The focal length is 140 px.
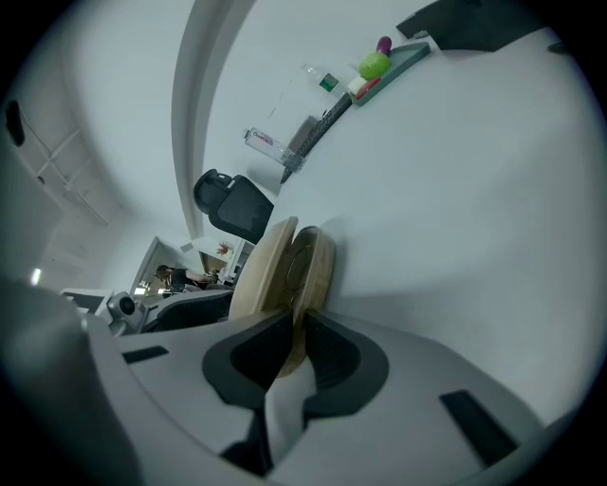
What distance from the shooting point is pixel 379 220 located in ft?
0.37

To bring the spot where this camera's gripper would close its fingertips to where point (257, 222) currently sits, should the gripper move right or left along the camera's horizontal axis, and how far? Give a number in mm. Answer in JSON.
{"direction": "left", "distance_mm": 255}

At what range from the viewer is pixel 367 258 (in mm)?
110

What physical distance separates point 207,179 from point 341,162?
79.9 centimetres

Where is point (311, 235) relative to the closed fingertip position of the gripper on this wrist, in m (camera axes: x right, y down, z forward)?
(0.018, -0.055, 0.039)

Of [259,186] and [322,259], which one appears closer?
[322,259]

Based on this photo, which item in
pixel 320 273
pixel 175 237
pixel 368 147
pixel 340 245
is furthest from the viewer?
pixel 175 237

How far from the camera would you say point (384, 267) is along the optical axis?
0.09 m

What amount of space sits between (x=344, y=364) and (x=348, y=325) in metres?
0.02

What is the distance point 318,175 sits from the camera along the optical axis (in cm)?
29.8

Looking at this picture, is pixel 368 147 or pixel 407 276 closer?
pixel 407 276

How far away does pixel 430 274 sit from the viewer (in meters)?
0.06

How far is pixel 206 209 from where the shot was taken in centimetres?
67.7

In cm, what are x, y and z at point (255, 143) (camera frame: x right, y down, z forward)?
(-14.5, -30.2, 39.8)

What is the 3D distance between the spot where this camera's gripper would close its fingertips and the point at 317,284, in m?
0.03

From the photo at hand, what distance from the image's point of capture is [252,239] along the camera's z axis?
0.78 m

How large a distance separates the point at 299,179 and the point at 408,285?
418 mm

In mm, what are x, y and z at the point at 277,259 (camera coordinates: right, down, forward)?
(-19, 18, 115)

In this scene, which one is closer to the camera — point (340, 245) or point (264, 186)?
point (340, 245)

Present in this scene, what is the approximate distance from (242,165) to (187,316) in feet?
3.45

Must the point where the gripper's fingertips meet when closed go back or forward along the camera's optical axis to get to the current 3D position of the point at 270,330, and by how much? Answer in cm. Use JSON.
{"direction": "back", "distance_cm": 2.7}

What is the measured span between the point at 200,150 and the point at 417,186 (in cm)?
125.0

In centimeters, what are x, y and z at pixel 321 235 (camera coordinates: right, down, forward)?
(1.9, -0.2, 13.5)

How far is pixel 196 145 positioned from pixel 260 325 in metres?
1.24

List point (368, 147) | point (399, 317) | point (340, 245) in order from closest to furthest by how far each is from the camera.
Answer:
point (399, 317) → point (340, 245) → point (368, 147)

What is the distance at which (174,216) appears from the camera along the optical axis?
4.744 feet

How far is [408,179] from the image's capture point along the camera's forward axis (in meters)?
0.10
